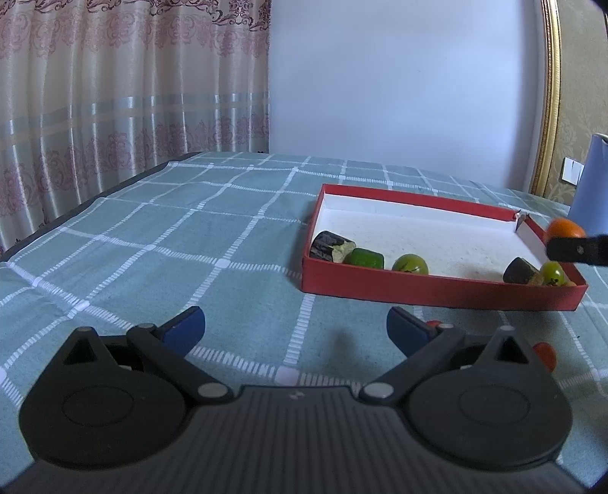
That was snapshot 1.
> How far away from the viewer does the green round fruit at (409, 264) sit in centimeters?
Around 21.5 cm.
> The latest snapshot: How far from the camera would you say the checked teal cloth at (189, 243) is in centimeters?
Around 29.1 cm.
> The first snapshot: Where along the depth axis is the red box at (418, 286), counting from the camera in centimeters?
Around 20.5 cm.
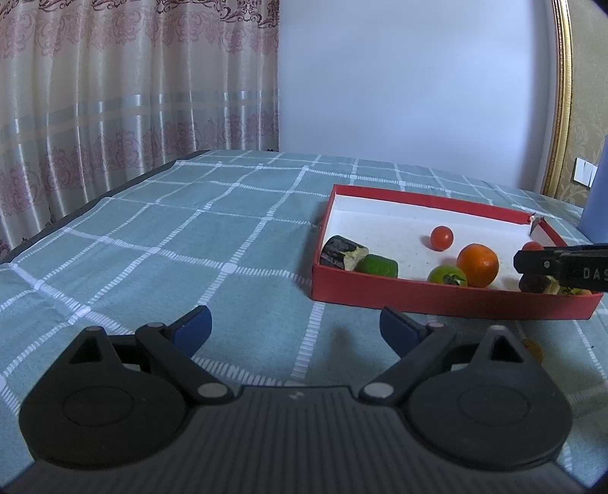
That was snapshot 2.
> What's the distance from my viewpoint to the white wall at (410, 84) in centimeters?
Around 93.5 cm.
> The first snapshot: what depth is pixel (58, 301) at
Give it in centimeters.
Around 18.2 cm.
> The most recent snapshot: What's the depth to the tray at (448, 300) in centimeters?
Around 19.0 cm.
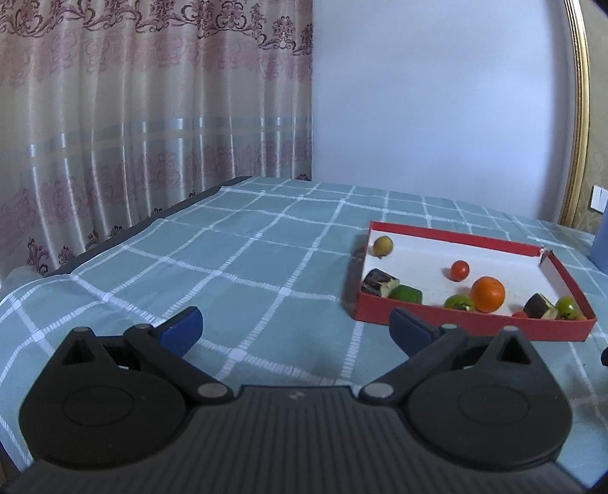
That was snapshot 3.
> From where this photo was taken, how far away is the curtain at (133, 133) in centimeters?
Around 74.0 cm.
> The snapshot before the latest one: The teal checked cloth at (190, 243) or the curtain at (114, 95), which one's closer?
The teal checked cloth.
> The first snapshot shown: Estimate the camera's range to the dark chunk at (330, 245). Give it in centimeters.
Around 23.4 cm.
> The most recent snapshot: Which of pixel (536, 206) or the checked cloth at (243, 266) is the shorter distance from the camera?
The checked cloth at (243, 266).
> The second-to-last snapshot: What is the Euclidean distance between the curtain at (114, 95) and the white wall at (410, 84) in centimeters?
Around 106.3 cm.
